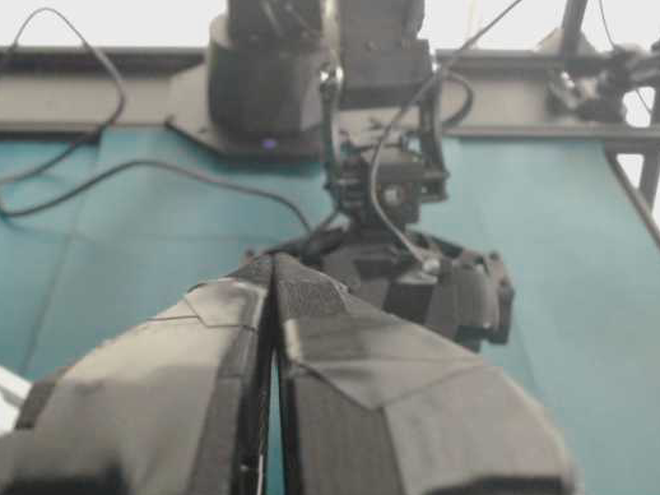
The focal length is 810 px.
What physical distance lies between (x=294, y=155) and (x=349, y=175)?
294 mm

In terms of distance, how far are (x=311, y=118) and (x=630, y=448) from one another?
387mm

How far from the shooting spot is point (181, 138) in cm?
73.6

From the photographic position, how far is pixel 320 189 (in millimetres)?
684

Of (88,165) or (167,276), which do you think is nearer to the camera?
(167,276)

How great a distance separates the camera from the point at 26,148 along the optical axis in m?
0.718

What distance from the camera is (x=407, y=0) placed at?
0.405 m

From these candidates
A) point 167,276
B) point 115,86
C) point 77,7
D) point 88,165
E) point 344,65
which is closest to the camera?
point 344,65

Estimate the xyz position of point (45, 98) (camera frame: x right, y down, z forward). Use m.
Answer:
(-0.282, -0.148, 0.791)

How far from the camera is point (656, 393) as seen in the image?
52.4cm

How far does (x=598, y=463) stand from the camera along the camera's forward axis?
480mm

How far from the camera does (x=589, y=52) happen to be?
884 mm

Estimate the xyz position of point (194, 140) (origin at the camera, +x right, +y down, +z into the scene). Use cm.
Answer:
(-12.1, -9.5, 72.2)

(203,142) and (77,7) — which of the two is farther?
(77,7)

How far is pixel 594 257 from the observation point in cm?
63.0

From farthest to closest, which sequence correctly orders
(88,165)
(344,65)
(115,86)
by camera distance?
1. (115,86)
2. (88,165)
3. (344,65)

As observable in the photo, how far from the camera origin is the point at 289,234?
2.079 ft

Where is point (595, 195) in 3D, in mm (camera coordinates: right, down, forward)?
(223, -44, 697)

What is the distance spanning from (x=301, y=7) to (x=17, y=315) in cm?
33.9

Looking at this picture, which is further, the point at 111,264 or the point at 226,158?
the point at 226,158

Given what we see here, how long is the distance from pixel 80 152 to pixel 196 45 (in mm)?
227

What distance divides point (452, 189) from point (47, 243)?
1.093 feet

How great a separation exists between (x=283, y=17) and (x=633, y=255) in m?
0.341
